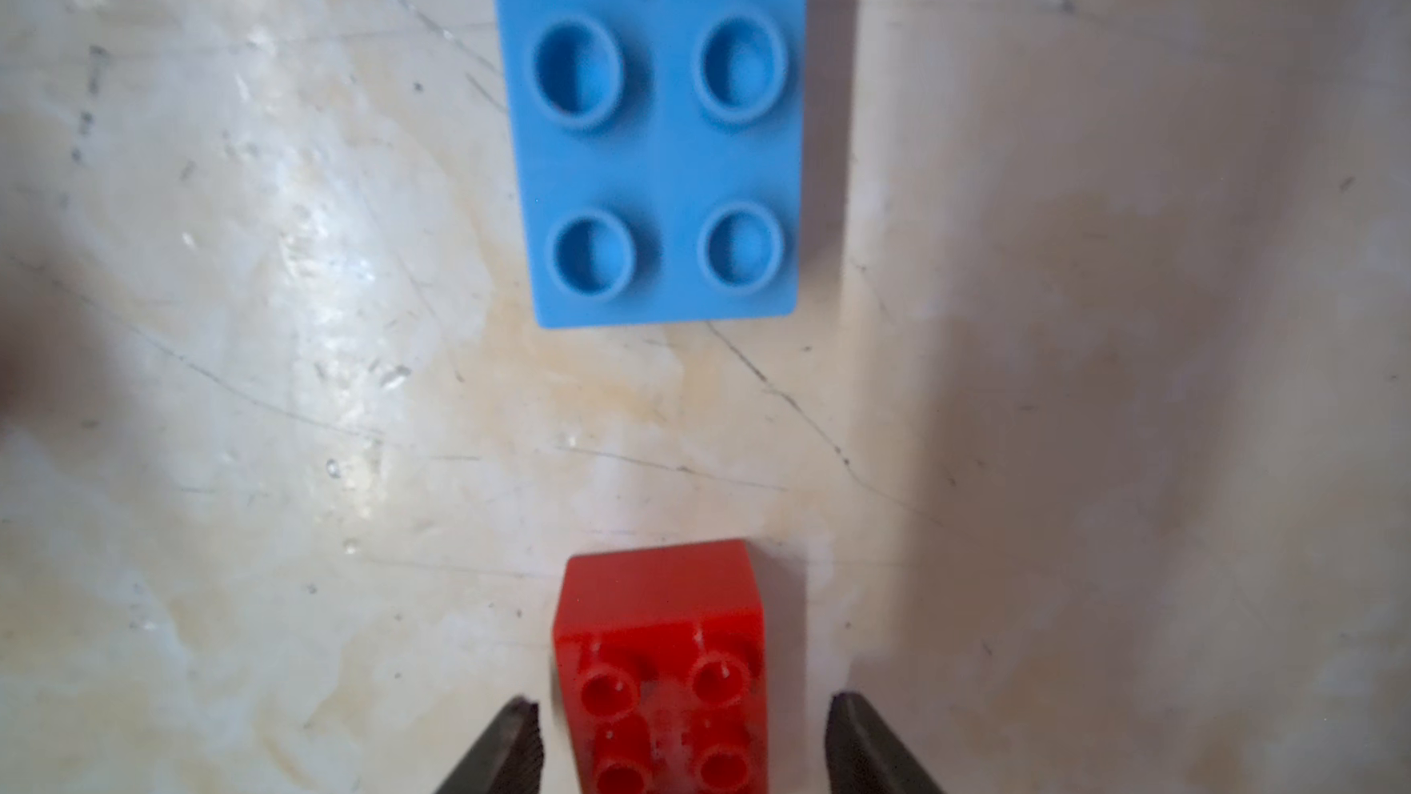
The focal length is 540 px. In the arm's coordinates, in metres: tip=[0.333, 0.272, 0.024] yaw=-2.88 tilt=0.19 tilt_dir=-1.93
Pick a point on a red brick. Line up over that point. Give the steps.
Red brick: at (666, 630)
Where the gripper would land: (681, 743)
Offset right in the image ≈ -0.003 m
Offset up in the image ≈ 0.029 m
Image right, in the arm's axes = (cos(yaw), sin(yaw)) = (cos(-2.88), sin(-2.88)) = (-0.966, -0.259)
Image up, in the arm's axes = (-sin(yaw), cos(yaw)) = (0.259, -0.966)
Move = offset right × image right + offset up × image up = -0.003 × (-0.966, -0.259) + 0.029 × (0.259, -0.966) = (0.010, -0.027) m
Target = tip + move = (0.333, 0.272) + (0.010, -0.027) = (0.343, 0.245) m
Distance to move = √(0.010² + (-0.027)²) = 0.029 m
Lined up to begin with (within 0.02 m)? 0.029 ≥ 0.02, so no
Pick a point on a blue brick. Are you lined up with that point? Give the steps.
Blue brick: at (662, 146)
Where the gripper would land: (681, 743)
Offset right in the image ≈ -0.003 m
Offset up in the image ≈ 0.089 m
Image right, in the arm's axes = (cos(yaw), sin(yaw)) = (cos(-2.88), sin(-2.88)) = (-0.966, -0.259)
Image up, in the arm's axes = (-sin(yaw), cos(yaw)) = (0.259, -0.966)
Move = offset right × image right + offset up × image up = -0.003 × (-0.966, -0.259) + 0.089 × (0.259, -0.966) = (0.026, -0.085) m
Target = tip + move = (0.333, 0.272) + (0.026, -0.085) = (0.359, 0.187) m
Distance to move = √(0.026² + (-0.085)²) = 0.089 m
Lined up (within 0.02 m)? 0.089 ≥ 0.02, so no
